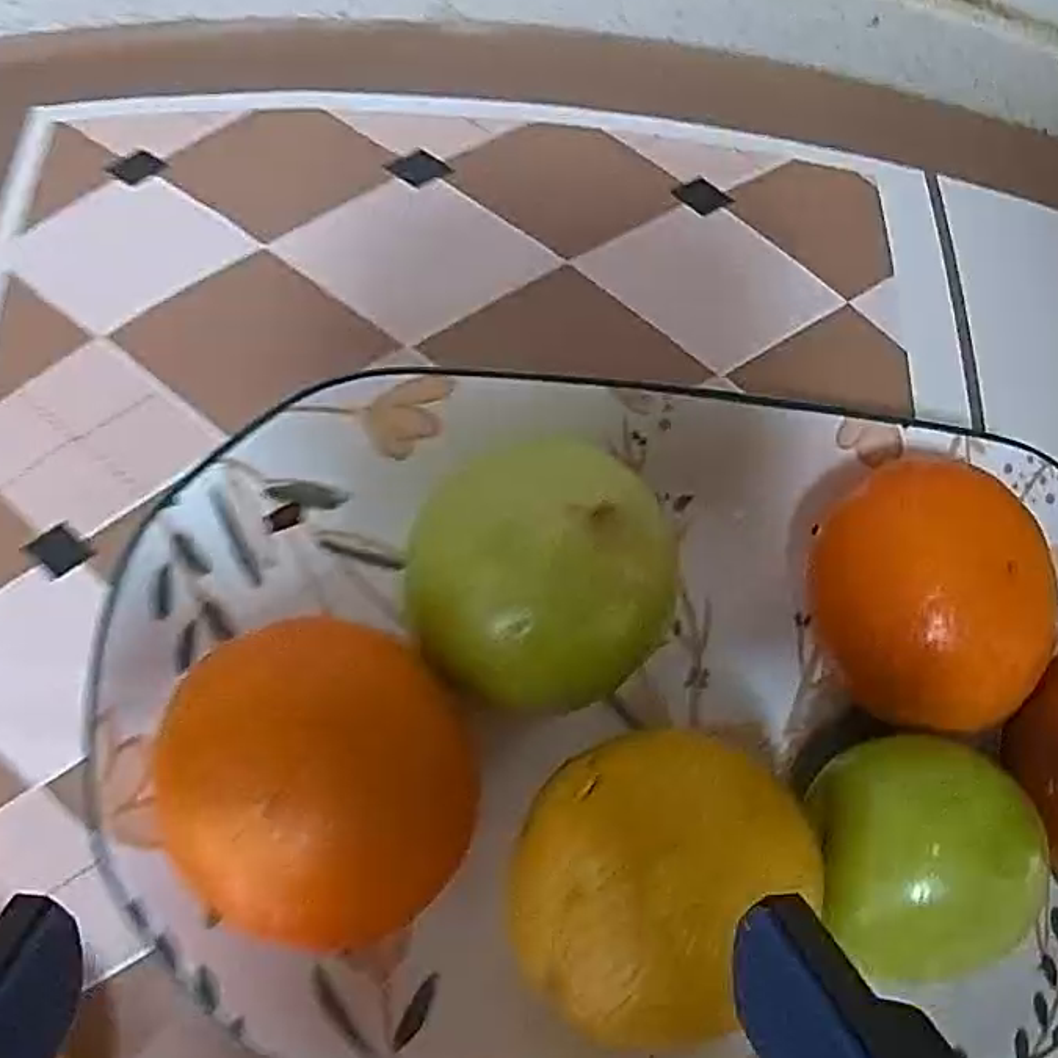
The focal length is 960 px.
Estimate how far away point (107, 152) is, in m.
0.26
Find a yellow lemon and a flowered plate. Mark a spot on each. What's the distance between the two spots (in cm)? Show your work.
Yellow lemon: pixel (651, 837), depth: about 15.4 cm
Flowered plate: pixel (295, 519), depth: about 21.9 cm
Difference across the image: about 9.0 cm
Depth difference = 21.9 - 15.4 = 6.5 cm
Total distance = sqrt(difference across the image^2 + depth difference^2) = sqrt(9.0^2 + 6.5^2) = 11.1 cm
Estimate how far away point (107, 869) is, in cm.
19.1
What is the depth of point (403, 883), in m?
0.17
